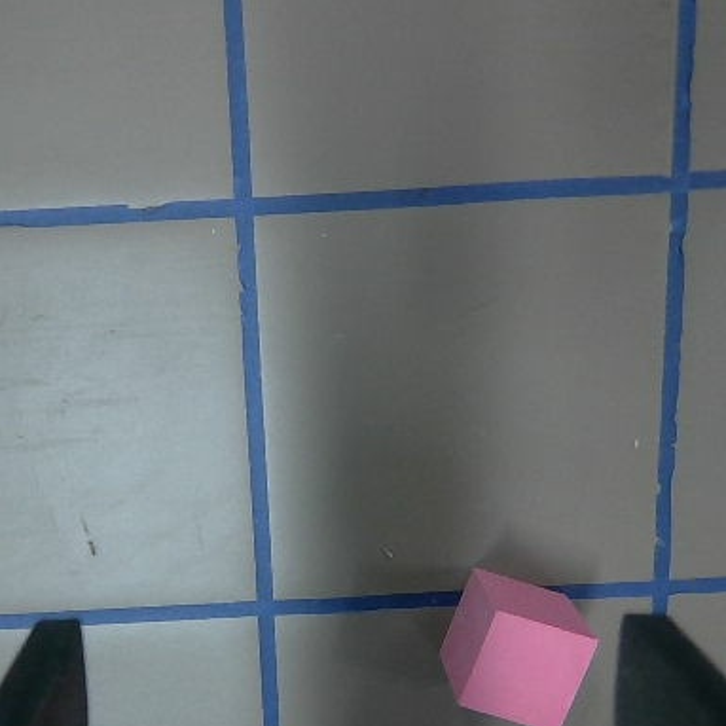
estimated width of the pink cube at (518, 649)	7.8 cm
